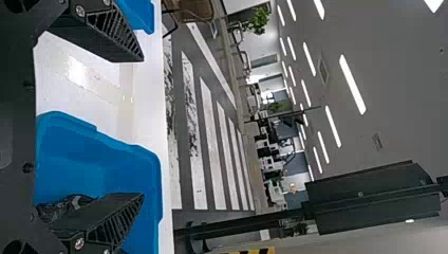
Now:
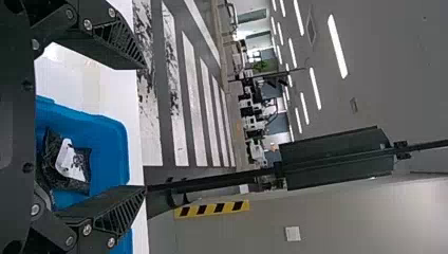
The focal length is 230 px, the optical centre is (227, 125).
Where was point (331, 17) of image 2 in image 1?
[342, 57]
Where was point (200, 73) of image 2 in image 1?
[217, 115]
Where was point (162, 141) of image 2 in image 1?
[181, 183]
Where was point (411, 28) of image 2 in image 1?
[428, 61]
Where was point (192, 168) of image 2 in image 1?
[211, 212]
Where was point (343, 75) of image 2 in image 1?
[362, 111]
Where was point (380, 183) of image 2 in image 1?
[422, 227]
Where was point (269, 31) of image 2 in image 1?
[281, 74]
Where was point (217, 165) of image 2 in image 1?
[236, 209]
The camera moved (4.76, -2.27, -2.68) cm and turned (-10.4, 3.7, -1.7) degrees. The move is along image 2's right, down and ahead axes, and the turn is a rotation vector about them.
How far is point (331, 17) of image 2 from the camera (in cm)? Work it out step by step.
Same point in image 1: (342, 57)
Lens distortion: small
Without the rotation = (342, 57) rotated by (10.4, -3.7, 1.7) degrees = (334, 15)
Parallax in x = 334 - 331 = 3 px, too small to triangulate
Estimated depth ≈ 445.0 cm
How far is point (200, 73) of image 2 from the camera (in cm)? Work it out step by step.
Same point in image 1: (217, 115)
Lens distortion: small
Without the rotation = (217, 115) rotated by (10.4, -3.7, 1.7) degrees = (203, 72)
Parallax in x = 203 - 200 = 3 px, too small to triangulate
Estimated depth ≈ 449.4 cm
